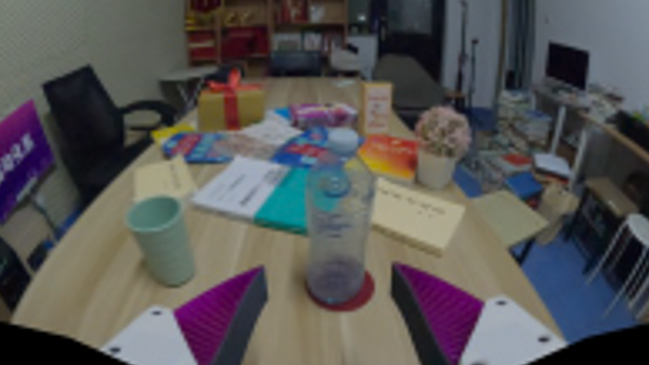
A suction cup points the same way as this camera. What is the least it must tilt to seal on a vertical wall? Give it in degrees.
29 degrees
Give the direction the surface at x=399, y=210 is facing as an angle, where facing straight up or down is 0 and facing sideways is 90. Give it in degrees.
3 degrees
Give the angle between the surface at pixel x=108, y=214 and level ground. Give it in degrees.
0 degrees
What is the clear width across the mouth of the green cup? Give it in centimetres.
7.5 centimeters
